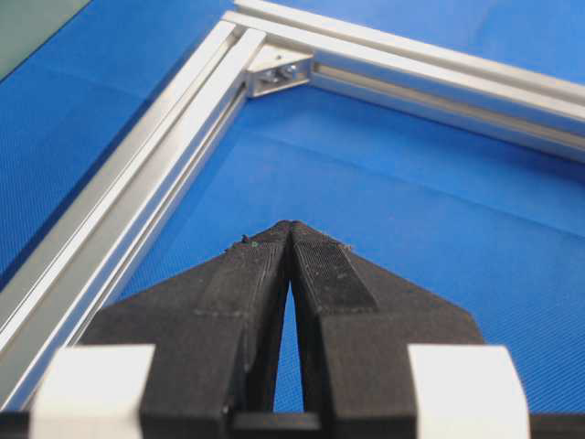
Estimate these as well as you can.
Is point 236,195 less than 200 mm from the camera?

no

Determine the distance from point 236,195 to point 292,347. Tell me briefly.

approx 84 mm

I'd like to know the distance between point 348,111 and point 282,204. Tell me briefly.

Close to 78 mm.

How far does the camera sit from point 282,204? Tell me briefly.

Looks like 281 mm.

I'd like the distance from the camera to point 391,212. Tell me briefly.

Around 280 mm.

Estimate depth: point 102,192. Answer in a sentence.

I'd say 254 mm.

farther from camera: point 104,124 or point 292,347? Answer in a sentence.

Point 104,124 is further.

how far between point 102,192 and point 104,124
Tell me briefly.

Approximately 70 mm.

